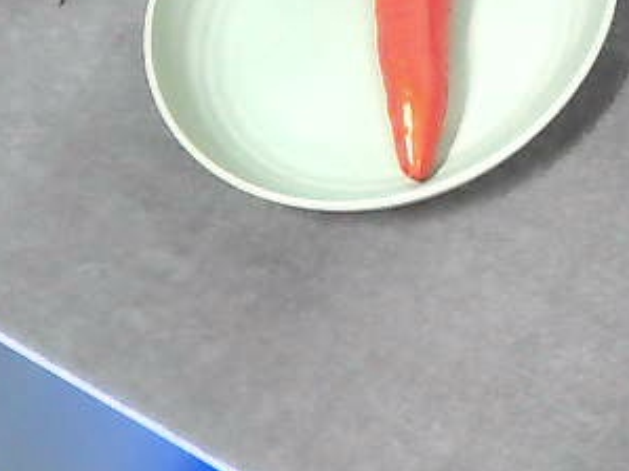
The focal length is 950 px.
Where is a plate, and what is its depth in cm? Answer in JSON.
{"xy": [259, 11], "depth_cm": 42.8}
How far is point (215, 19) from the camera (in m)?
0.43
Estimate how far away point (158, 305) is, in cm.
39.3
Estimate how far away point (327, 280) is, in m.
0.38
